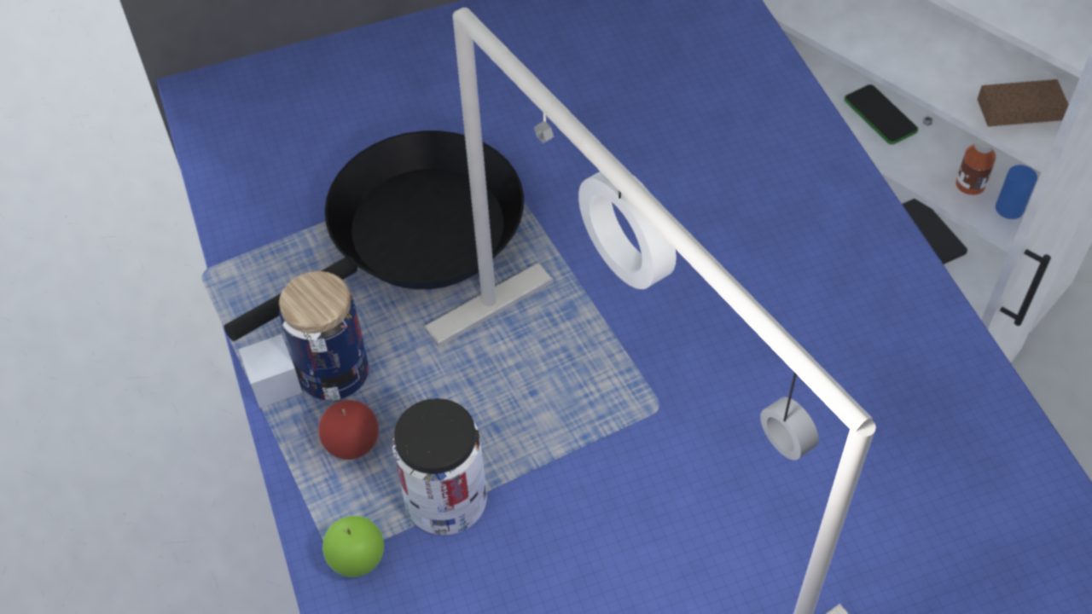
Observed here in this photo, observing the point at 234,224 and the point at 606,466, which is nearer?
the point at 606,466

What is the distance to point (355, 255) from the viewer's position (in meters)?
1.62

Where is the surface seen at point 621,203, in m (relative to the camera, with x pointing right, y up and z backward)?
(0.063, 0.086, -1.127)

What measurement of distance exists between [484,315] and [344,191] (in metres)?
0.25

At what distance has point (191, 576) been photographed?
89.11 inches

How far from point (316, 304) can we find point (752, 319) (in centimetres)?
56.2

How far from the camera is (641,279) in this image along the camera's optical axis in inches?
46.07

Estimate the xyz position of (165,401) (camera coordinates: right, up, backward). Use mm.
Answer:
(-694, -172, -2469)

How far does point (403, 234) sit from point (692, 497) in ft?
1.60

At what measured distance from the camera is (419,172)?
67.20 inches

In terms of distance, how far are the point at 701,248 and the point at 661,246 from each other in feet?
0.28

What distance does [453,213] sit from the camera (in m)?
1.67

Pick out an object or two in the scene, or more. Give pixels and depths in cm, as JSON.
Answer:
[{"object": "pan", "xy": [410, 216], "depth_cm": 166.5}]

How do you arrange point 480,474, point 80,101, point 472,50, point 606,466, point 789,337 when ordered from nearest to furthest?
1. point 789,337
2. point 472,50
3. point 480,474
4. point 606,466
5. point 80,101

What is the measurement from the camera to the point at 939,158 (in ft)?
8.12

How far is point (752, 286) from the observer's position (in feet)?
5.24

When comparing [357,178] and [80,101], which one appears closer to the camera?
[357,178]

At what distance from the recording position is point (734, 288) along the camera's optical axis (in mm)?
1025
